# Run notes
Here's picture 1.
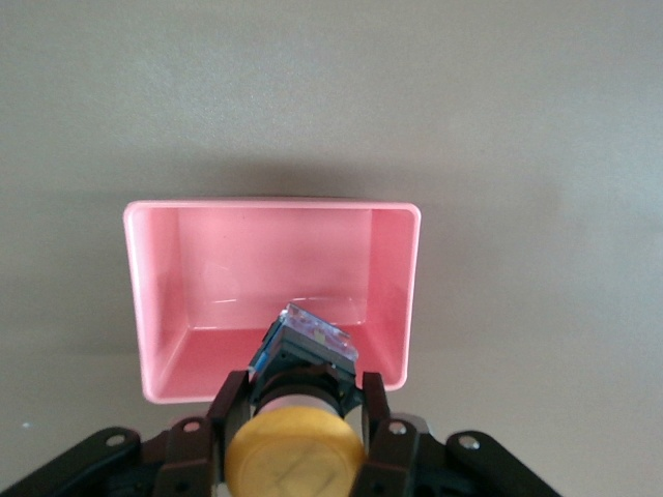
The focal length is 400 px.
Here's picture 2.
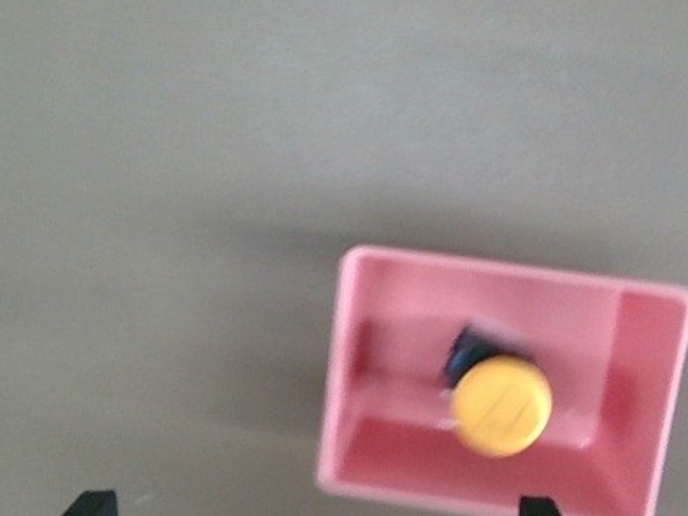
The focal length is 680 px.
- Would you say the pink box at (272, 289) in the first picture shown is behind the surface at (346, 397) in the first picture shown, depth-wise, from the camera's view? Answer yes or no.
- Yes.
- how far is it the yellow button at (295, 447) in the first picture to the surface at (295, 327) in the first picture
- Roughly 6.1 centimeters.
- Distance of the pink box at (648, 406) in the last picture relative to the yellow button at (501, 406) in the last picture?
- Roughly 7.7 centimeters.
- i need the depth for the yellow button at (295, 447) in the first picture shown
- Depth: 10.4 centimeters.
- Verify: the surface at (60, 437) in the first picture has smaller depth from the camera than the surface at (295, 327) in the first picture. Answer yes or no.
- No.
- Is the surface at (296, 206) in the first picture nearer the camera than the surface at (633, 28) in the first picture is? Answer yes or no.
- Yes.
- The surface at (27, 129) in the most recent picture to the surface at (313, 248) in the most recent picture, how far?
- Somewhere around 16.4 centimeters.
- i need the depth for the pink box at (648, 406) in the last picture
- 29.3 centimeters.
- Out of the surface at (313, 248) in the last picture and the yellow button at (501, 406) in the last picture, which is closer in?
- That's the yellow button at (501, 406) in the last picture.
